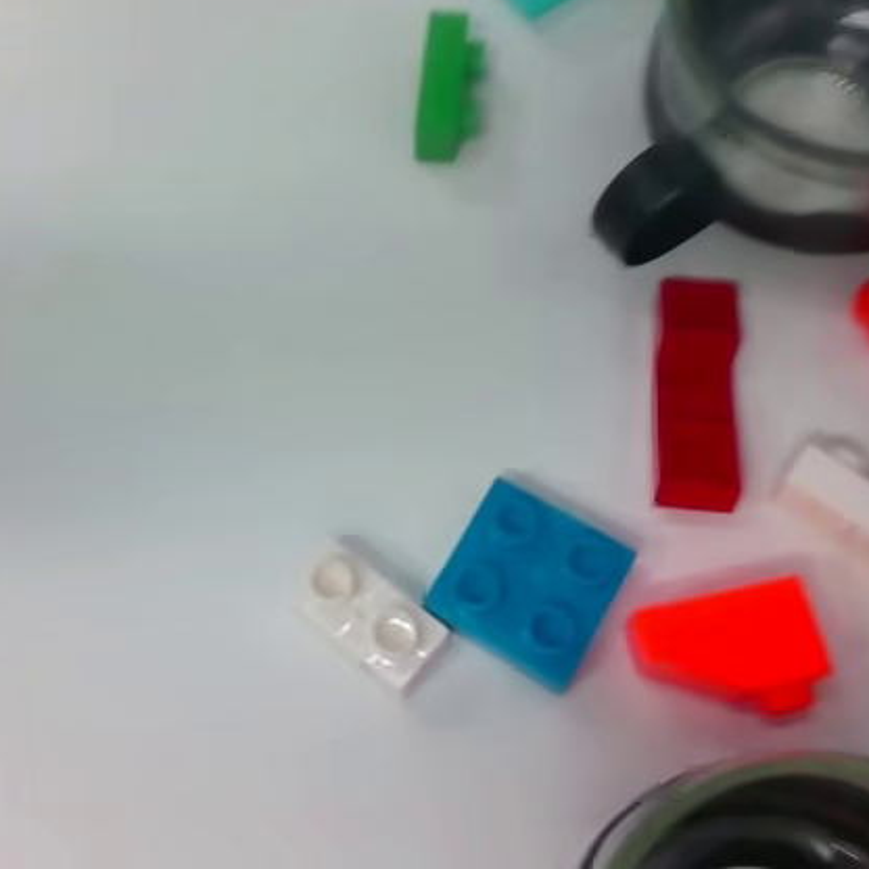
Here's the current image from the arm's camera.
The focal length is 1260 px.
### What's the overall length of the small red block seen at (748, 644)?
Around 3.0 cm.

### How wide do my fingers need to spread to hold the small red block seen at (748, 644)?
Around 2.0 cm.

